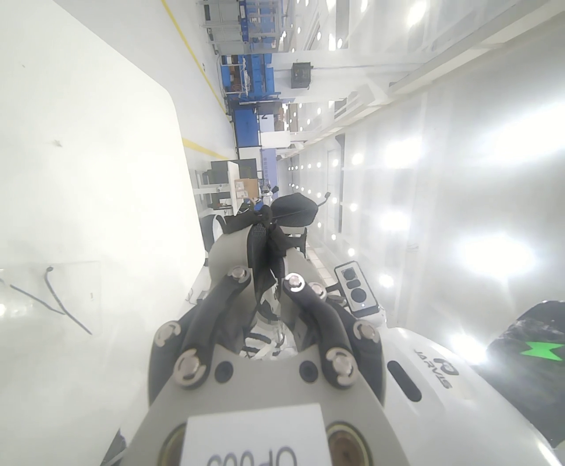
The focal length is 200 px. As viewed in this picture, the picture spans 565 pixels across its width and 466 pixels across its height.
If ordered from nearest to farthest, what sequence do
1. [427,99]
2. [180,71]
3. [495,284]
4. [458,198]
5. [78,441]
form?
[78,441] → [180,71] → [495,284] → [458,198] → [427,99]

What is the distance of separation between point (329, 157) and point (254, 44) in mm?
3737

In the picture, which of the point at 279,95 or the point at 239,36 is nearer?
the point at 239,36

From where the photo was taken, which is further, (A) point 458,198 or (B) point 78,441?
(A) point 458,198

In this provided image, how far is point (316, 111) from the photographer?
6.601 m

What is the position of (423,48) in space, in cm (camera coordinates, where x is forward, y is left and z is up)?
(379.5, -293.5, 352.4)

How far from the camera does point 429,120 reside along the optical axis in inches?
155.51

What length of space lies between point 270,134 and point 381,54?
324.3 centimetres

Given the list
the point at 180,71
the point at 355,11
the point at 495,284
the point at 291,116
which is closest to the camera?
the point at 180,71

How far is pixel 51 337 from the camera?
0.228 m

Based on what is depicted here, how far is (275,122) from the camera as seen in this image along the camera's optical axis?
633.9cm

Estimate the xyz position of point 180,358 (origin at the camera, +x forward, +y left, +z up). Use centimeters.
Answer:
(6.2, 2.8, -4.0)

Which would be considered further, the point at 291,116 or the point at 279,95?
the point at 291,116

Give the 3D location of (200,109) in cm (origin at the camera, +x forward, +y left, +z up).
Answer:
(317.3, 115.4, 196.4)

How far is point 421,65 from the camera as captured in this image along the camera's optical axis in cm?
399.8

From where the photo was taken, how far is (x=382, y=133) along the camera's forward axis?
498.6cm

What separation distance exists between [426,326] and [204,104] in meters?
6.178

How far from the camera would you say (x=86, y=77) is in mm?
310

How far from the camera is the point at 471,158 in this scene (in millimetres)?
3338

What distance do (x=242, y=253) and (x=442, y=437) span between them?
0.424m

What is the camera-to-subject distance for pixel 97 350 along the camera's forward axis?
28.4cm

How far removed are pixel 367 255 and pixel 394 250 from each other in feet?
2.883

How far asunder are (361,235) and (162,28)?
576.0 centimetres
